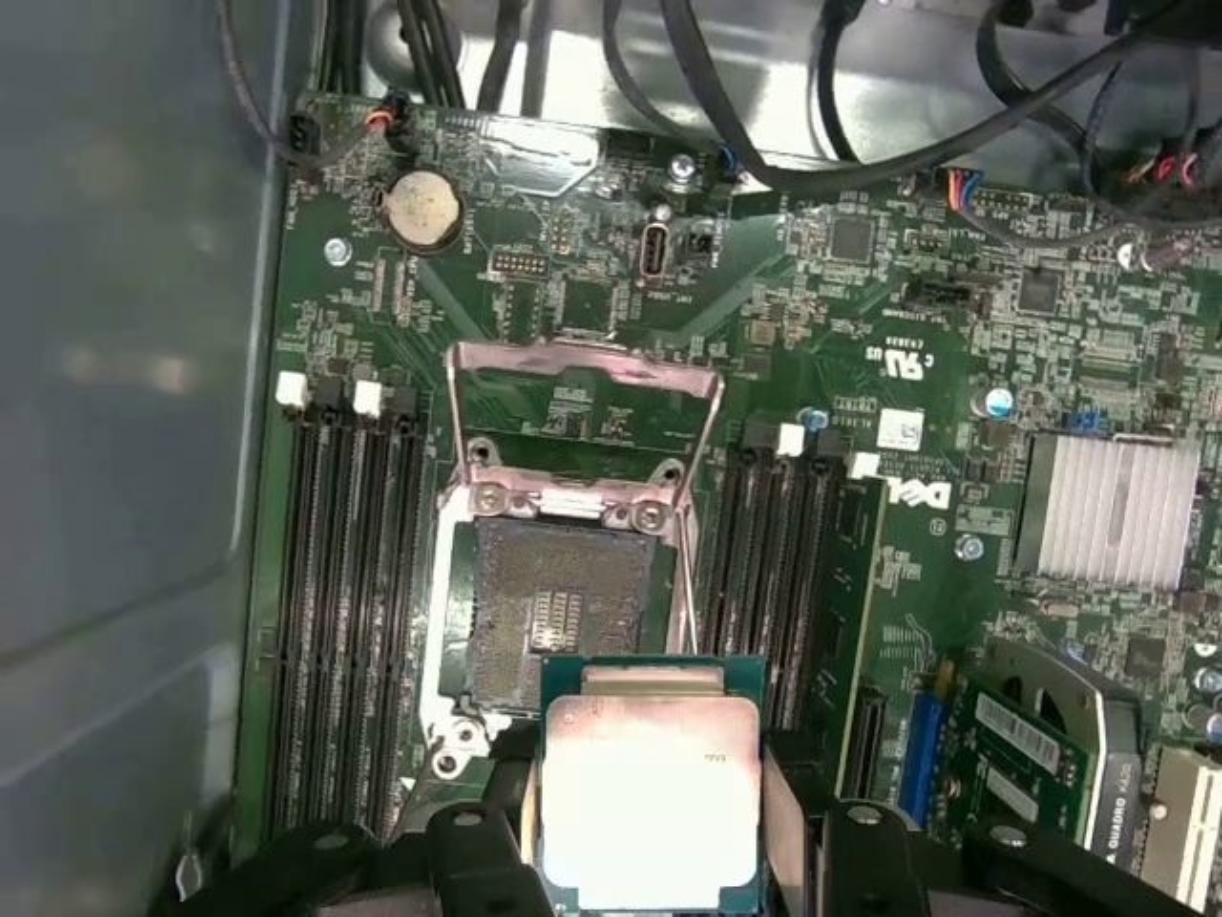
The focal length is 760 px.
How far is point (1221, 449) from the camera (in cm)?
23.3
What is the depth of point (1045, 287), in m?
0.225
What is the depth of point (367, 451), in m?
0.218
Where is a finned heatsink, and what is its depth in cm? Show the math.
Location: (1110, 501)
Endpoints: (1026, 500), (1187, 517)
Size in the image = √((1187 − 1026)² + (517 − 500)²) = 162 px
Real size ≈ 4.8 cm
Distance = focal length × real size ÷ size in the image = 760 × 4.8 ÷ 162 = 22.5 cm
